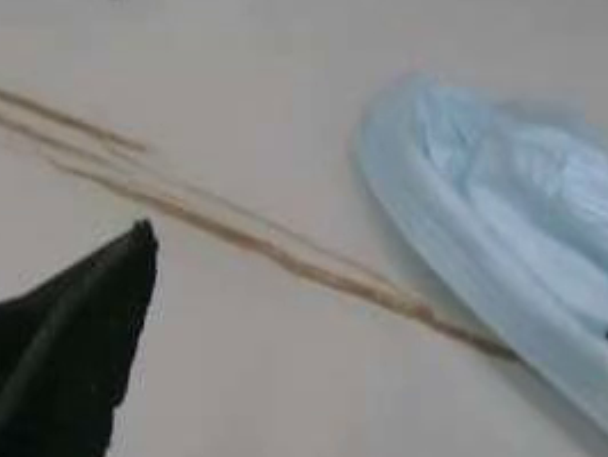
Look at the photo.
**The surface at (536, 405) and the surface at (72, 325): which of them is farther from the lens? Tell me briefly.**
The surface at (536, 405), by depth.

**For this image, is the surface at (540, 99) less than 20 centimetres away from the camera?**
nope

**The surface at (129, 135) is how far from the camera? No need to be exact. Answer in a sentence.**
It's 26 centimetres away.

**What is the distance between the camera and the surface at (510, 371)? No need to be exact. Answer in a sentence.**
The surface at (510, 371) sits about 19 centimetres away.

